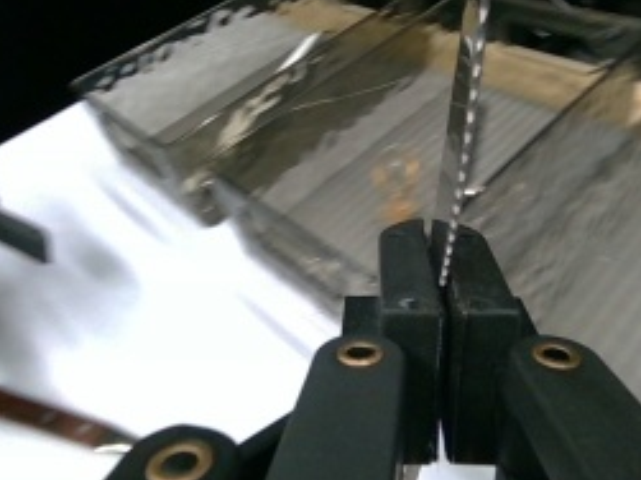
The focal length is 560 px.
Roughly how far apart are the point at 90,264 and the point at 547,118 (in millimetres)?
358

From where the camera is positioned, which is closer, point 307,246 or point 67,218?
point 307,246

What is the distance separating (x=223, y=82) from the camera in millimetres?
538

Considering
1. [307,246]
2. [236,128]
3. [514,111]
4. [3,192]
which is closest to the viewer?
[307,246]

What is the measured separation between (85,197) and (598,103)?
0.399m

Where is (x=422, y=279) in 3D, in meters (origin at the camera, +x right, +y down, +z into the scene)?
(0.016, 0.006, 0.084)

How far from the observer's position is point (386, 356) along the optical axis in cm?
6.9

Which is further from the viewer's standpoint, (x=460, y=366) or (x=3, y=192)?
(x=3, y=192)

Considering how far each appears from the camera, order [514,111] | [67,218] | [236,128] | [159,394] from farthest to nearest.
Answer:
1. [67,218]
2. [514,111]
3. [236,128]
4. [159,394]

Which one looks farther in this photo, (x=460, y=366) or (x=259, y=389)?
(x=259, y=389)

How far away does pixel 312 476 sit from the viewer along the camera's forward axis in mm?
51

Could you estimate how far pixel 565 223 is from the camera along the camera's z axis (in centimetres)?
26.0

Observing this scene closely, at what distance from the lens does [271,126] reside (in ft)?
1.182

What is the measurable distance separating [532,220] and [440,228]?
26.1cm

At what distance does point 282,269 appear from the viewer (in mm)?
353

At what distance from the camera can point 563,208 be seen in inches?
9.84

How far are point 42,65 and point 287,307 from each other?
63.0 cm

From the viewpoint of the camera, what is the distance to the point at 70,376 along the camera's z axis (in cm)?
35.3

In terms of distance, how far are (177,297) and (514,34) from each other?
0.318 m

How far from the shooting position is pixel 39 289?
1.360 ft

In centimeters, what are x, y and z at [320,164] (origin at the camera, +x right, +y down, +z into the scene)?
(0.1, -5.5, 40.6)

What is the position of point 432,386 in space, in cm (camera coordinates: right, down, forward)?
(1.6, 2.0, 7.7)

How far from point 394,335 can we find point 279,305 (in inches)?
10.86
